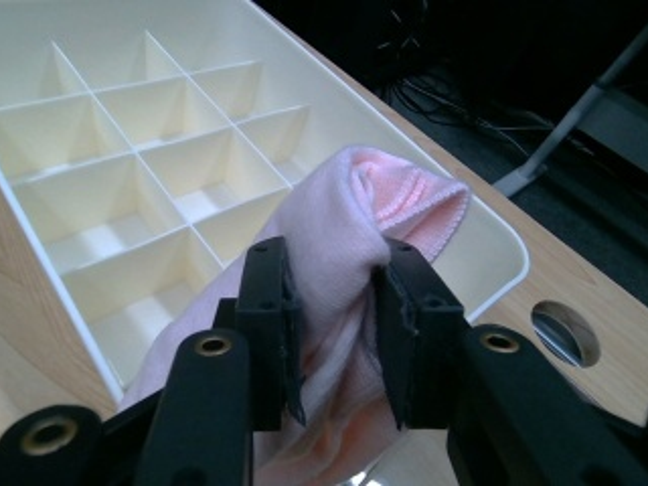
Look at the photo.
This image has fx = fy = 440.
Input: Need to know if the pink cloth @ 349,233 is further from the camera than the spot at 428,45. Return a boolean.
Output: false
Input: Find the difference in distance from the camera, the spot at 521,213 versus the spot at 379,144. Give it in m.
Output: 0.108 metres
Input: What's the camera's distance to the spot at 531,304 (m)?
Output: 0.316 metres
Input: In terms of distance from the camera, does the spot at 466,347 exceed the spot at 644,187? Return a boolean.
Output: false
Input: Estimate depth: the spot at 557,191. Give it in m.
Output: 1.669 metres
